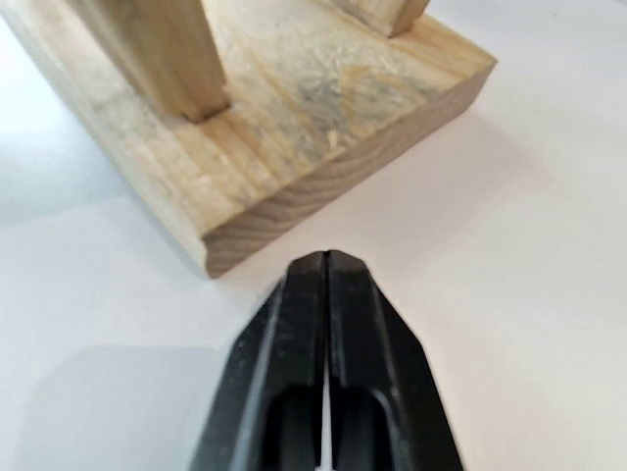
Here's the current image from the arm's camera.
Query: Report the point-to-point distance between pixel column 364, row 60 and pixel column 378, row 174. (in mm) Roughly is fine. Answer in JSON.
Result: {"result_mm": 45}
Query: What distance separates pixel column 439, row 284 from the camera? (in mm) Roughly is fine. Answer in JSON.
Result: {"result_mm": 101}
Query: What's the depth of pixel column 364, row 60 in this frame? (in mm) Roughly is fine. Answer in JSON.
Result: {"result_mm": 119}
